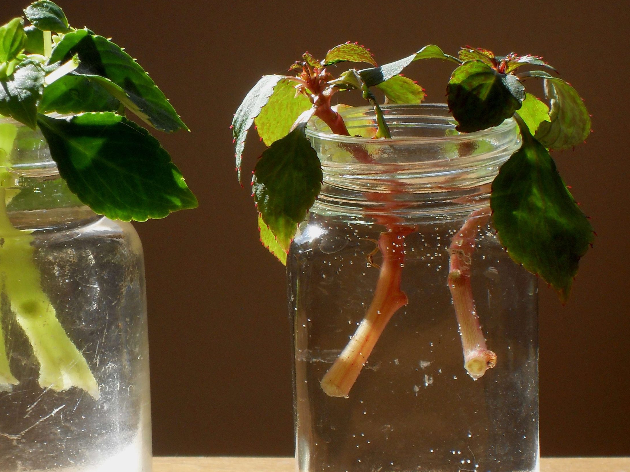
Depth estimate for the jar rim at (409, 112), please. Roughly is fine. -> 46 cm
